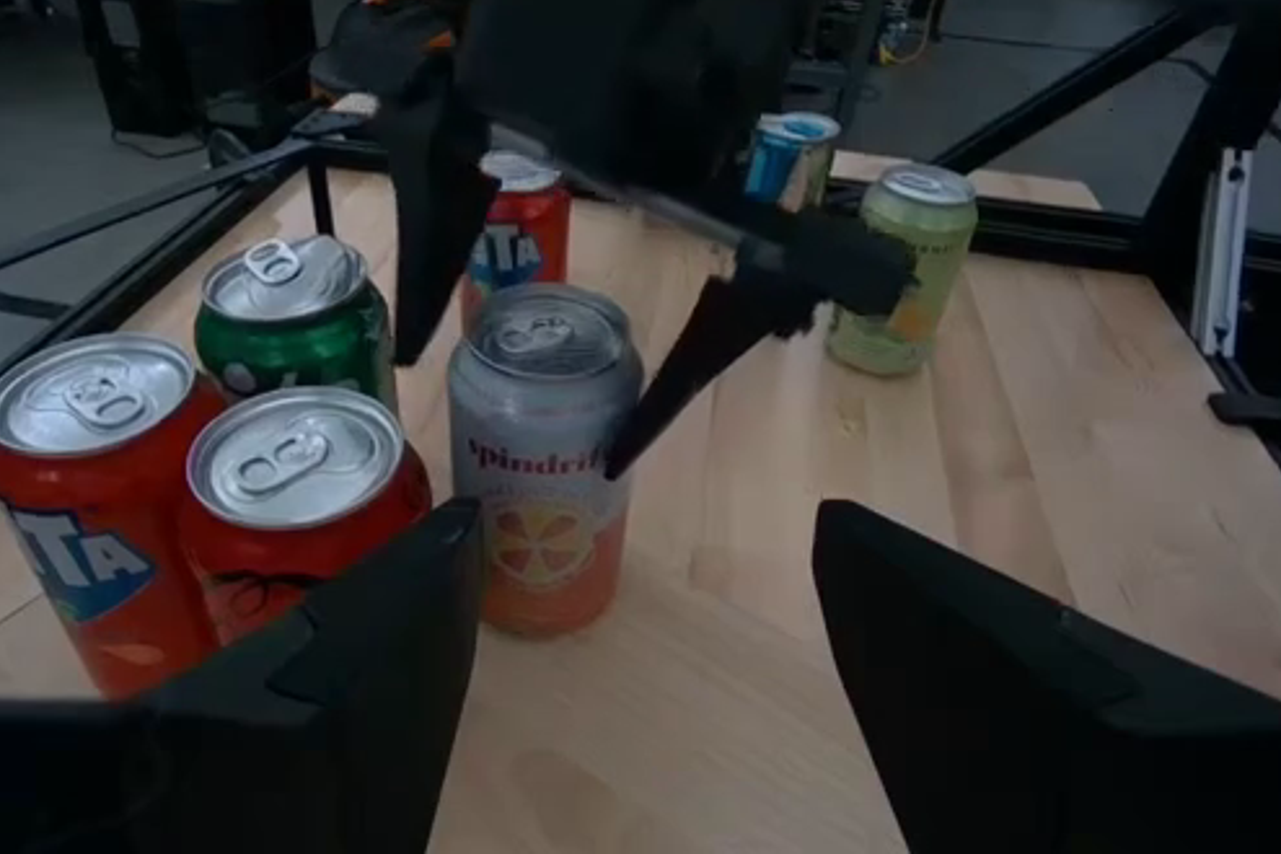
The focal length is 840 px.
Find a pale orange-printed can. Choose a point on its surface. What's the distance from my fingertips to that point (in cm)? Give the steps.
Where the fingertips would meet: pixel (657, 542), depth ≈ 11.0 cm
Pale orange-printed can: pixel (552, 451), depth ≈ 26.9 cm
Forward = object depth - fingertip depth = 26.9 - 11.0 = 15.9 cm
Right of the fingertips ≈ -1.9 cm
Down from the fingertips ≈ -0.1 cm
Straight-line distance = sqrt(forward^2 + right^2 + down^2) = sqrt(15.9^2 + (-1.9)^2 + (-0.1)^2) = 16.0 cm
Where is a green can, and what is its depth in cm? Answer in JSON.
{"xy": [298, 311], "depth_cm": 27.7}
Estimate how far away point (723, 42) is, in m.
0.21
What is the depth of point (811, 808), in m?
0.28
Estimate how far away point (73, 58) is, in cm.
368.4
